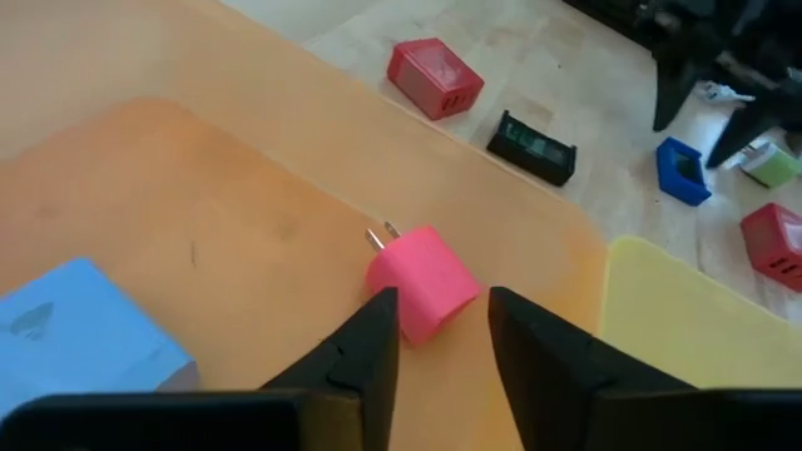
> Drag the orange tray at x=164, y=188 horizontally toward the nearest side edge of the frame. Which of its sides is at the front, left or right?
left
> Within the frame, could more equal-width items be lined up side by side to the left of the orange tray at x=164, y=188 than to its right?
no
